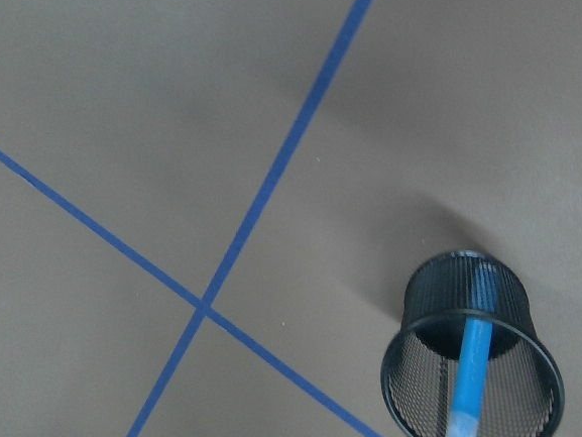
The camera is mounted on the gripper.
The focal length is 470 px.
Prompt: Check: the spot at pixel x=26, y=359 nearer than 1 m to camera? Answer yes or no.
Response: Yes

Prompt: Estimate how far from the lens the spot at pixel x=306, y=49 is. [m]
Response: 0.323

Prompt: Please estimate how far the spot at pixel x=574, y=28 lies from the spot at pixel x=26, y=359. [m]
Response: 0.578

